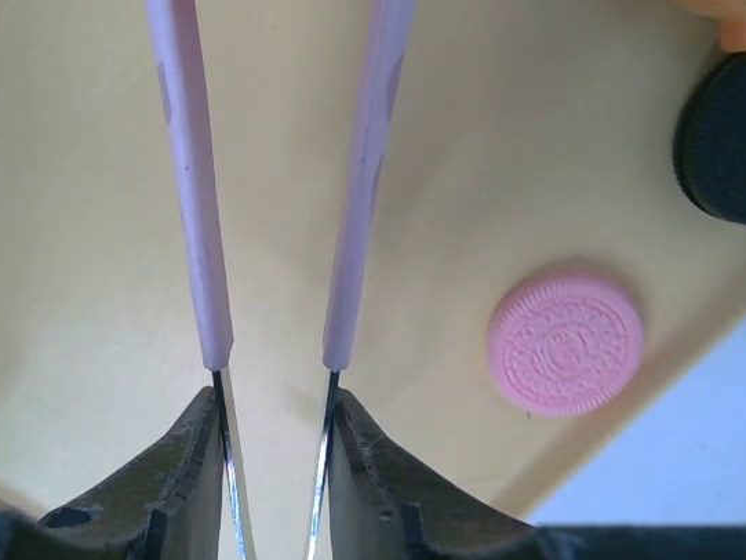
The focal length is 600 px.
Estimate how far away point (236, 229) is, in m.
0.179
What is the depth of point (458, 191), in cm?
16.7
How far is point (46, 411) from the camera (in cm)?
21.4
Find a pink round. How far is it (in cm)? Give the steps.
Location: (566, 337)
Opposite edges: (488, 344), (643, 344)
Apparent span = 643 - 488 = 155 px
Actual span ≈ 4.5 cm
Depth = focal length × actual span / apparent span = 600 × 4.5 / 155 = 17.4 cm
